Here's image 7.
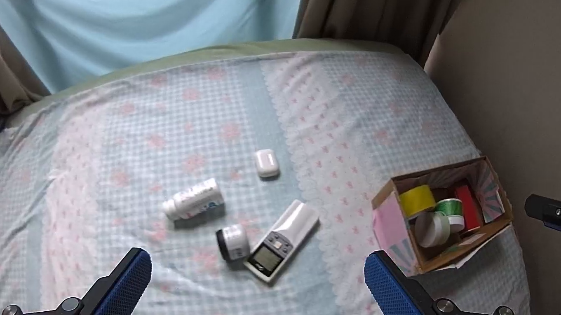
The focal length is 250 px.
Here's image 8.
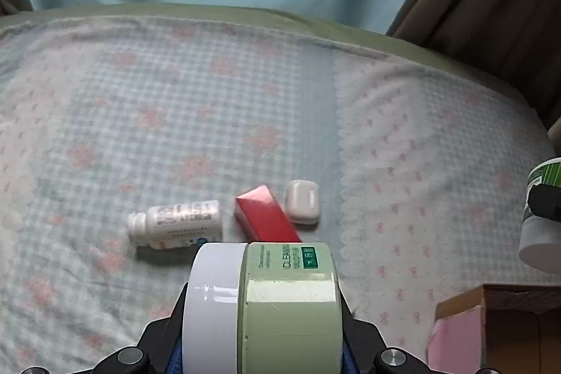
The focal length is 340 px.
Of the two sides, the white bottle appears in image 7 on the left.
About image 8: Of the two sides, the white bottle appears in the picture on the left.
